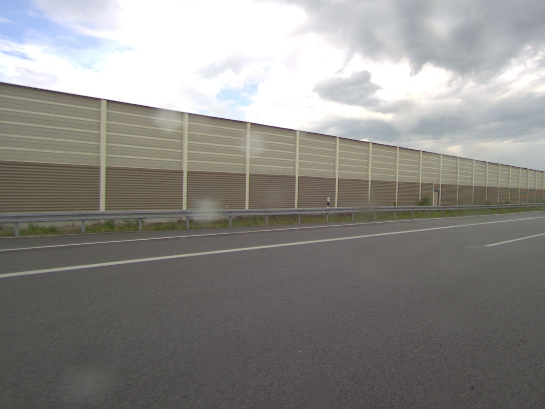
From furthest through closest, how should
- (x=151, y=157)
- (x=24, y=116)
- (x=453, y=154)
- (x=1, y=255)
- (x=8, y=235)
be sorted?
(x=453, y=154) > (x=151, y=157) > (x=24, y=116) > (x=8, y=235) > (x=1, y=255)

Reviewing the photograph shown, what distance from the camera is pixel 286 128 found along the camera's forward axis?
23.9 m

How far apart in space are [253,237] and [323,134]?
1544 cm

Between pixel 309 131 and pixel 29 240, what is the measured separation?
1778 centimetres

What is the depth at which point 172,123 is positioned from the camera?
1925cm

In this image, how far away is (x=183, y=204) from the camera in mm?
19739

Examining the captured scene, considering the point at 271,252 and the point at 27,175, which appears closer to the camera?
the point at 271,252

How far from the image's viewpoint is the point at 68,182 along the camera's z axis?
1641 cm

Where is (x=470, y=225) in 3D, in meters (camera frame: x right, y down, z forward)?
(9.60, 0.99, 17.10)

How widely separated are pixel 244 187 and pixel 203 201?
2.73 metres

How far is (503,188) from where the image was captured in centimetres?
4661

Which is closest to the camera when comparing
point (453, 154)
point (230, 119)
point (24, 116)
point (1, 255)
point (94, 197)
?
point (1, 255)

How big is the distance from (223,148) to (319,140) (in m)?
7.83

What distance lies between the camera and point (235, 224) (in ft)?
60.8

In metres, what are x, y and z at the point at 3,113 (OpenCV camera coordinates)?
(-10.77, -3.53, 15.10)

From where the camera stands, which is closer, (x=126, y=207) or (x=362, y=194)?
(x=126, y=207)

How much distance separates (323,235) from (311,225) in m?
4.34

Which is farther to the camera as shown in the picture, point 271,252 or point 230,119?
point 230,119

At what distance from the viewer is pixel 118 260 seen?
26.6ft

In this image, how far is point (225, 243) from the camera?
1089 cm

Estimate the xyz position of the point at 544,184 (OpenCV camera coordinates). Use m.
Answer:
(45.37, -3.25, 58.01)

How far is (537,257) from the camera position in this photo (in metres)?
8.23

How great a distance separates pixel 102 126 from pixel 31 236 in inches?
251
